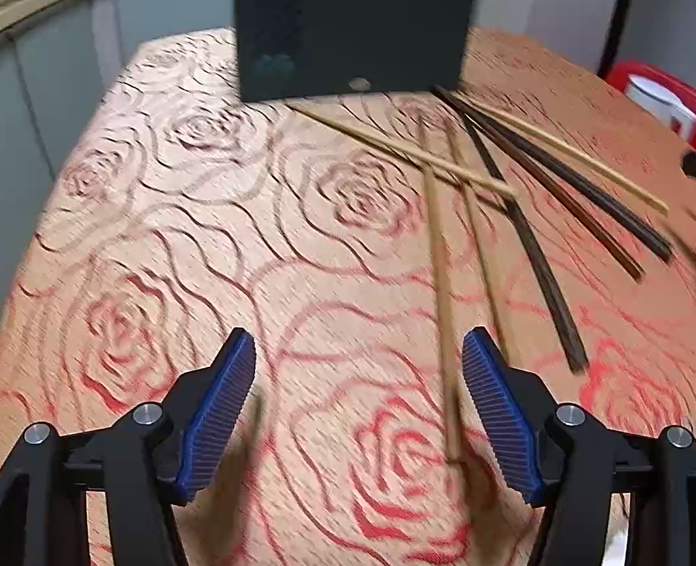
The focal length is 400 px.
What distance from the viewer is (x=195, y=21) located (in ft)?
2.958

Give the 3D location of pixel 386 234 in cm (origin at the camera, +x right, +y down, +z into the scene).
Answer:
(2.0, -2.5, 20.6)

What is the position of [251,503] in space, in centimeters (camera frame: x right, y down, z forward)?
(-3.2, 7.4, 11.6)

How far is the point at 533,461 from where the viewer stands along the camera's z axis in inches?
2.71

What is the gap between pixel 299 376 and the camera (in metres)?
0.150

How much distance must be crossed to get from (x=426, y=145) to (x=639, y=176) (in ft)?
0.654

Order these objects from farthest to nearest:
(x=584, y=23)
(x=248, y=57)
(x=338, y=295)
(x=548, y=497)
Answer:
(x=584, y=23), (x=248, y=57), (x=338, y=295), (x=548, y=497)

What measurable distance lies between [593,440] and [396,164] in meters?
0.215

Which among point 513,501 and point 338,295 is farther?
point 338,295

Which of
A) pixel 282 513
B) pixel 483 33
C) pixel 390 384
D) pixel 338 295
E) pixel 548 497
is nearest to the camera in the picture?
pixel 548 497

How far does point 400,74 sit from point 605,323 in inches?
10.54

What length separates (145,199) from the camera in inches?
8.45

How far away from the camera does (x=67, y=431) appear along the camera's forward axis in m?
0.121

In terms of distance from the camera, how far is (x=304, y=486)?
122 millimetres

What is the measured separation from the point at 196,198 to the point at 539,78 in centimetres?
43.4

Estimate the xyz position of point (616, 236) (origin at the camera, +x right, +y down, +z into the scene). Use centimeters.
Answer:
(17.2, -2.5, 21.6)

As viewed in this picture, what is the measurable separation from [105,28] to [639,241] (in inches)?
51.27

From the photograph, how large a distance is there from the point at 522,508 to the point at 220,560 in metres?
0.101

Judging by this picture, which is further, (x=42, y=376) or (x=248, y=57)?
(x=248, y=57)

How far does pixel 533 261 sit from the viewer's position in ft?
0.641

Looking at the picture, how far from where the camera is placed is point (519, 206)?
0.730 ft

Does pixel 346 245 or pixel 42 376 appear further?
pixel 346 245

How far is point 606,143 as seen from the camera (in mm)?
309
